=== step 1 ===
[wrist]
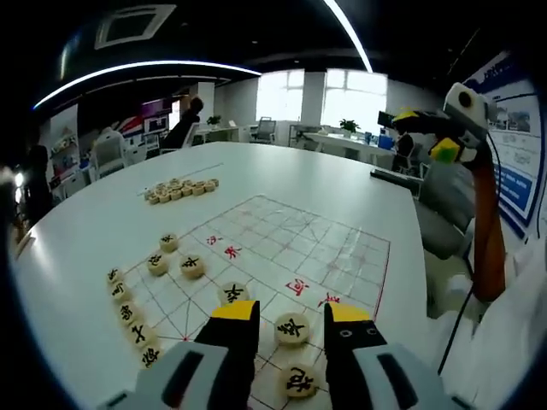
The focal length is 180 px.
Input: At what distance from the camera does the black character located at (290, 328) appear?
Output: About 117 mm
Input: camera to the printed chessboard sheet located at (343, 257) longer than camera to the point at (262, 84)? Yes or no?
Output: No
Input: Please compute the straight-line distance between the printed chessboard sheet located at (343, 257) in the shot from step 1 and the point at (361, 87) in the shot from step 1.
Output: About 4920 mm
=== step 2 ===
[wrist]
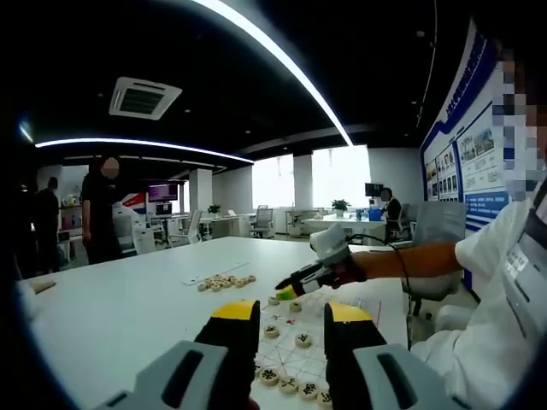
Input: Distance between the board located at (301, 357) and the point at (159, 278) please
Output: About 547 mm
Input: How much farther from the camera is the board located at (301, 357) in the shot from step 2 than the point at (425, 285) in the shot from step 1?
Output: 60 mm
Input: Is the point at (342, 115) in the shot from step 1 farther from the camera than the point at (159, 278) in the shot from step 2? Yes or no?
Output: Yes
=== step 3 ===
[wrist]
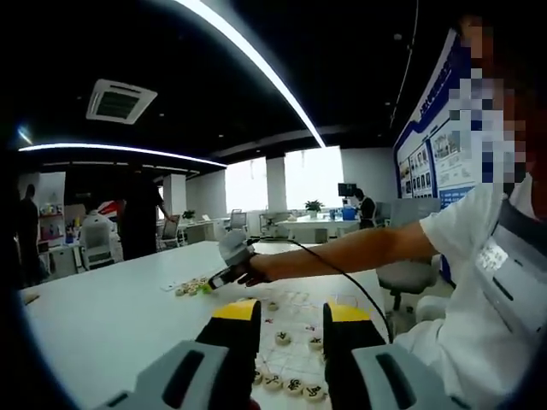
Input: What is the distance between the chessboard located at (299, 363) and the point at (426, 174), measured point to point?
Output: About 3124 mm
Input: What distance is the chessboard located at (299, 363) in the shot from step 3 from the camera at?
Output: About 205 mm
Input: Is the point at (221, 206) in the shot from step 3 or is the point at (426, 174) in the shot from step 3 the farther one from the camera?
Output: The point at (221, 206) in the shot from step 3
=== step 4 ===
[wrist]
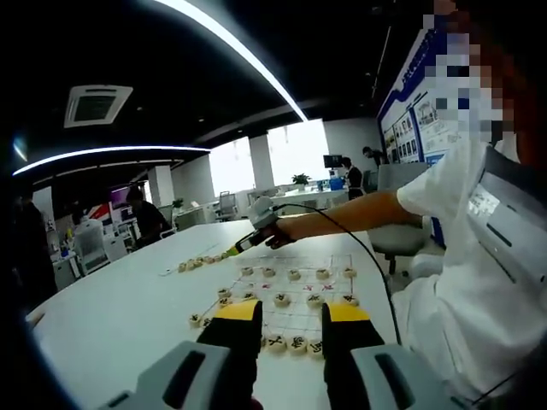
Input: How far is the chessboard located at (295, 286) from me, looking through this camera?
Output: About 340 mm
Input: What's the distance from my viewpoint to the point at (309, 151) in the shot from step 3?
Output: About 4915 mm
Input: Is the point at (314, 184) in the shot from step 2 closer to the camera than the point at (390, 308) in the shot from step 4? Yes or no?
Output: No
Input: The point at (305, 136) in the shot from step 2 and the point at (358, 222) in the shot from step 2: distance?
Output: About 3055 mm
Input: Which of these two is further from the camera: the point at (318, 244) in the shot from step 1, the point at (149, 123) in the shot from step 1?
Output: The point at (149, 123) in the shot from step 1
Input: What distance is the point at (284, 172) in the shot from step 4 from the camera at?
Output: About 4958 mm
